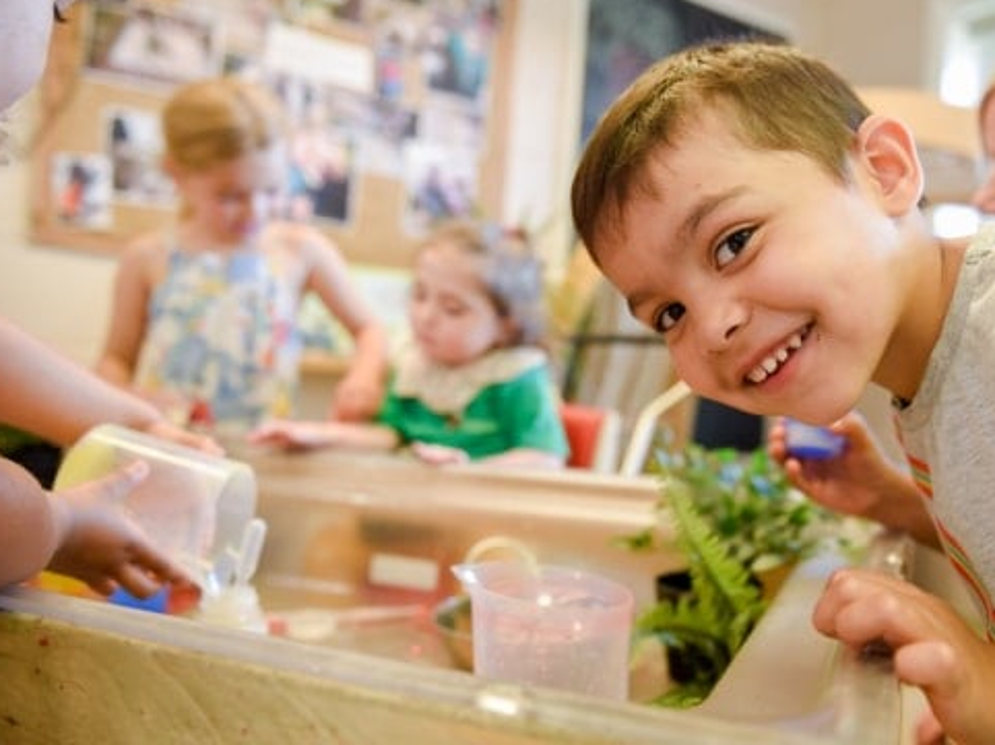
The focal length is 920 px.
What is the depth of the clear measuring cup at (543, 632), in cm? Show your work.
Edge pixels: (472, 628), (632, 628)
Real size ≈ 10.6 cm
Size in the image = 632 - 472 = 160 px
Distance from the camera = focal length · real size / size in the image = 920 · 10.6 / 160 = 61.0 cm
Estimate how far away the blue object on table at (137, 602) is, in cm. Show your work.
Edge pixels: (107, 599), (168, 600)
Real size ≈ 4.9 cm
Size in the image = √((168 - 107)² + (600 - 599)²) = 61 px
Distance from the camera = focal length · real size / size in the image = 920 · 4.9 / 61 = 73.9 cm
